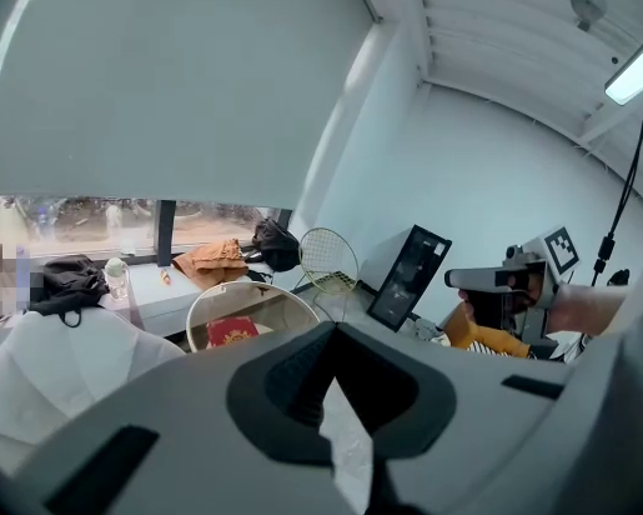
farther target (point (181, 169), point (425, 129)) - point (425, 129)
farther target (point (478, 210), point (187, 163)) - point (478, 210)
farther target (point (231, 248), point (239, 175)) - point (231, 248)
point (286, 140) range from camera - 41 inches
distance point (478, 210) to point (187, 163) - 96 inches
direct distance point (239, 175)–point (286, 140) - 15 inches
